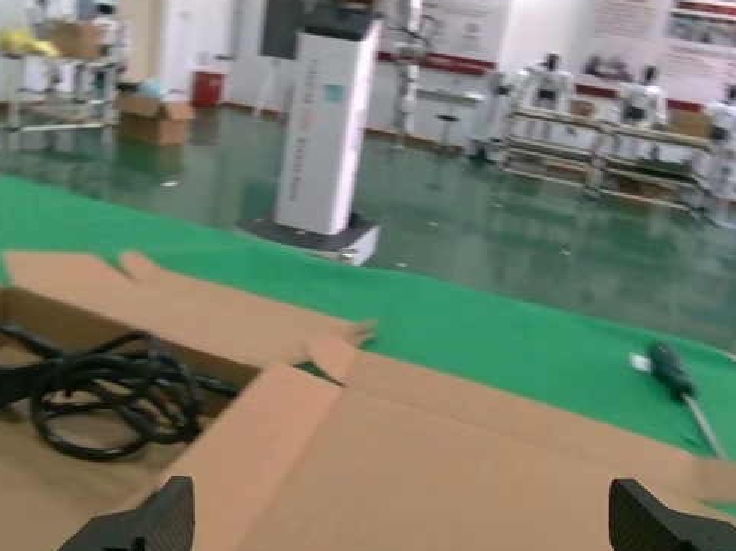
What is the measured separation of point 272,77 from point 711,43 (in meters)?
4.701

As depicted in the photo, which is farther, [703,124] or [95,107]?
[703,124]

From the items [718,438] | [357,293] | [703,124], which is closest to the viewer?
[718,438]

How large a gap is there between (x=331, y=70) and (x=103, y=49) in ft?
11.567

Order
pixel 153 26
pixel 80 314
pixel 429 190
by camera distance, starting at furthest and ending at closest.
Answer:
pixel 153 26 → pixel 429 190 → pixel 80 314

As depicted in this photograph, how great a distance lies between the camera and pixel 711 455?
0.505 meters

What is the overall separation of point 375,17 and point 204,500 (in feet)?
8.180

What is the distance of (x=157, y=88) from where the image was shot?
16.845 feet

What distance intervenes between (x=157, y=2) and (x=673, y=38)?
5.387 metres

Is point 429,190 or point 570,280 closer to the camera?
point 570,280

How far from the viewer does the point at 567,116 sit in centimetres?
595.5

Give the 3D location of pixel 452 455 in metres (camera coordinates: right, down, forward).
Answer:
(0.051, 0.107, 0.361)

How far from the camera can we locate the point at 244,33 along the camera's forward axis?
6.942 metres

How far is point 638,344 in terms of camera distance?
701mm

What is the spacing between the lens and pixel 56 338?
0.464 meters

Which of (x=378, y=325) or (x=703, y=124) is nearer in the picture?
(x=378, y=325)

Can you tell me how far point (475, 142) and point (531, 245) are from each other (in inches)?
104.61

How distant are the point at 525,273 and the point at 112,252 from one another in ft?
10.065

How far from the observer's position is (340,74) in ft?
7.886

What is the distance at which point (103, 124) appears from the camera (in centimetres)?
520.1

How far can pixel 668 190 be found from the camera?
5966 millimetres

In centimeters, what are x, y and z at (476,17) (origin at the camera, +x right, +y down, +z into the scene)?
(116.2, -276.3, 620.1)

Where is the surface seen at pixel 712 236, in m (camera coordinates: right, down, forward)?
(3.033, -0.348, 5.221)
